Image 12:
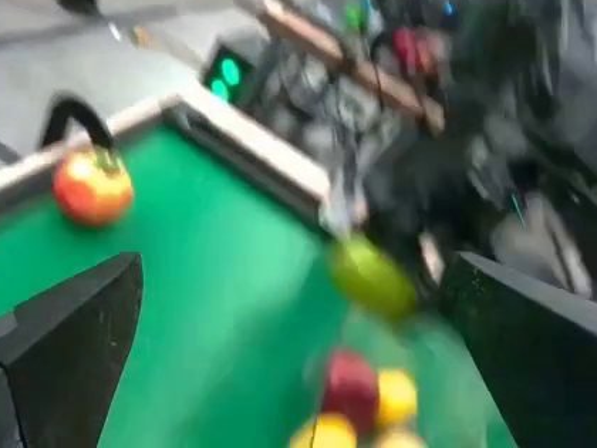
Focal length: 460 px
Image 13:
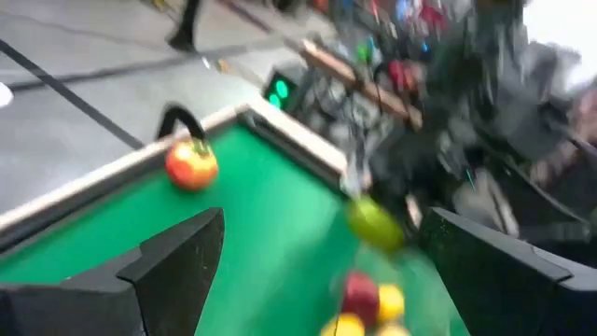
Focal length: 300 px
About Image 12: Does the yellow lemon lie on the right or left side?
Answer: right
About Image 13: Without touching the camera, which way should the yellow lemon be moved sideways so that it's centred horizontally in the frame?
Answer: left
